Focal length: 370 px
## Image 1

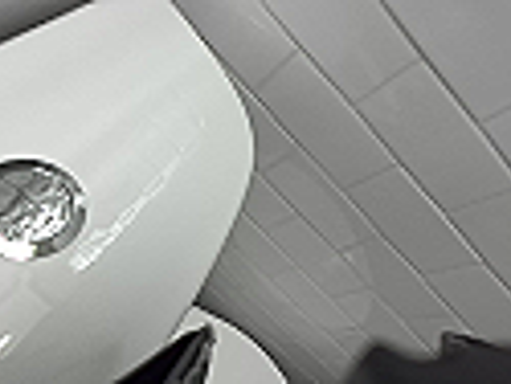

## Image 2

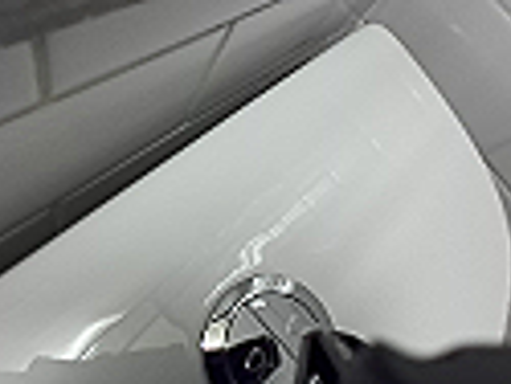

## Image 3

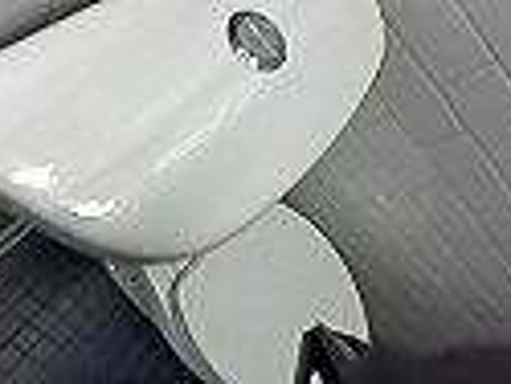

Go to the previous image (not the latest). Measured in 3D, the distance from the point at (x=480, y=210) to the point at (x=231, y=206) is 6.6 inches.
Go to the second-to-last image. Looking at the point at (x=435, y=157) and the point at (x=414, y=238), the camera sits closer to the point at (x=414, y=238).
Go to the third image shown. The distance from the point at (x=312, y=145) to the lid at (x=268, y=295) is 16.1 inches.
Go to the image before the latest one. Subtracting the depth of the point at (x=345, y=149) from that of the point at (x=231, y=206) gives -1.3 inches.
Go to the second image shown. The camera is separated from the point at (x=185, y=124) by 9.1 inches.
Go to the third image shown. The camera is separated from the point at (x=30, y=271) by 35.0 inches.
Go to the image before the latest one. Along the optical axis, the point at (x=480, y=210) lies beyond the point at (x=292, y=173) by 1.6 inches.
